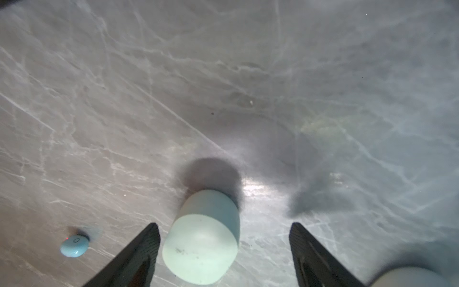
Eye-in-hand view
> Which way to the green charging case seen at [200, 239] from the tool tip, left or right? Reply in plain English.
With respect to the fingers, the green charging case seen at [200, 239] is located on the left.
